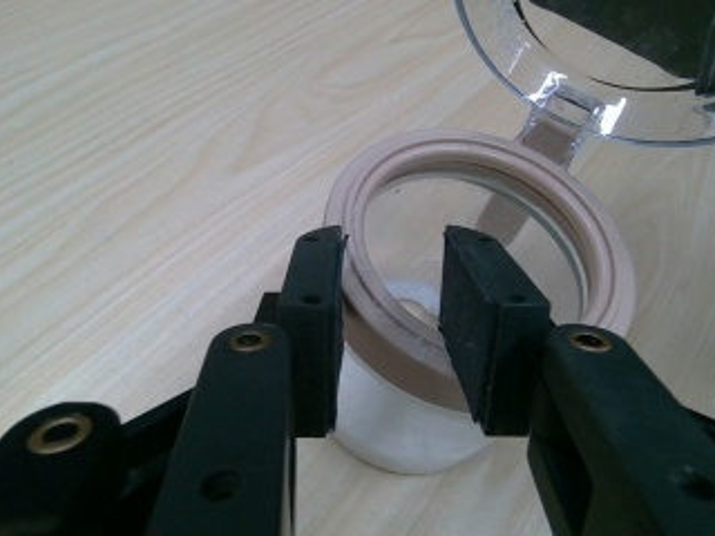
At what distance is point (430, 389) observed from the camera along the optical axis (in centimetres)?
9.7

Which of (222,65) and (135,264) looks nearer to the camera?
(135,264)

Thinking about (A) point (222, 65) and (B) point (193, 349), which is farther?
(A) point (222, 65)

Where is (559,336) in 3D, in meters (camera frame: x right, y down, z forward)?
(0.031, 0.010, 0.074)

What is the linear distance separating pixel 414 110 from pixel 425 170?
0.170 meters

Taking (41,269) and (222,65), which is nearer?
(41,269)

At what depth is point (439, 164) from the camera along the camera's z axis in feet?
0.435

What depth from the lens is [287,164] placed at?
9.87 inches

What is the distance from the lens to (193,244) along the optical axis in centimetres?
21.6

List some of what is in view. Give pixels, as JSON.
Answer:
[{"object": "pinkish seal ring", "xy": [604, 269]}, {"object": "glass jar", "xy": [401, 427]}]

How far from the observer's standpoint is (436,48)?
332mm

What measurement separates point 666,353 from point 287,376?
21.6 cm

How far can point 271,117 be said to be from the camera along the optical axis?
0.883 feet

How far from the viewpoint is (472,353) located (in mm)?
86

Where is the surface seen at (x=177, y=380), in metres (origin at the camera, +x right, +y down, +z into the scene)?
(-0.067, 0.042, 0.181)

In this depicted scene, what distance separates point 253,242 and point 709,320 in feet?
0.729

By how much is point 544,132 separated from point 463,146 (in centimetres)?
3.2

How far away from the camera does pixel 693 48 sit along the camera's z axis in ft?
0.388
